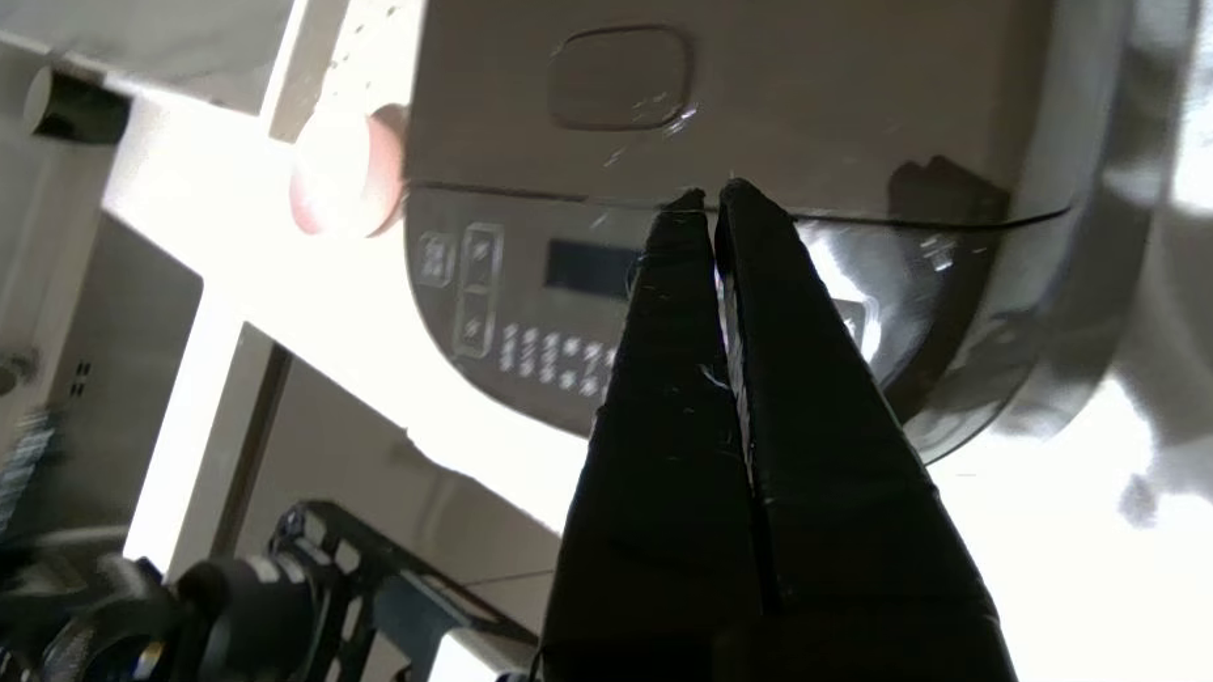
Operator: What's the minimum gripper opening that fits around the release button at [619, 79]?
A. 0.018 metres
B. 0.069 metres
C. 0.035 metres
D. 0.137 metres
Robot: C
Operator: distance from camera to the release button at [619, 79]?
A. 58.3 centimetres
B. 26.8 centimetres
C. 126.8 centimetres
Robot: B
